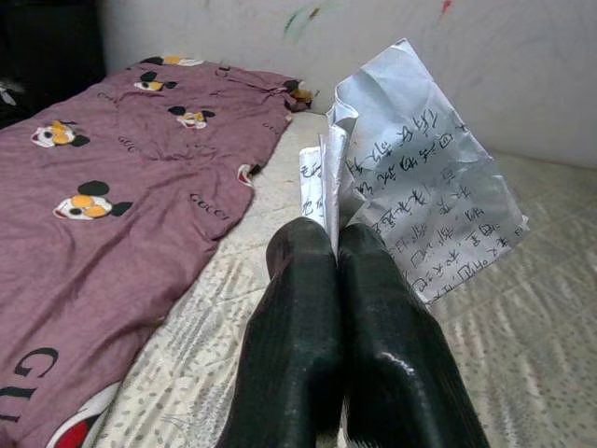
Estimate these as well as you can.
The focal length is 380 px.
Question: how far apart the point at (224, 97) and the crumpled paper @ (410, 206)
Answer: 1.171 metres

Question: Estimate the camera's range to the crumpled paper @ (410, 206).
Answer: 0.114 metres

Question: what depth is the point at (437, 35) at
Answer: 1.141 metres

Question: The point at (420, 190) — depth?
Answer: 0.113 metres

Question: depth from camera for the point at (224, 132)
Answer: 1.032 metres

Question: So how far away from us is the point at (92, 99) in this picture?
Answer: 1.064 metres

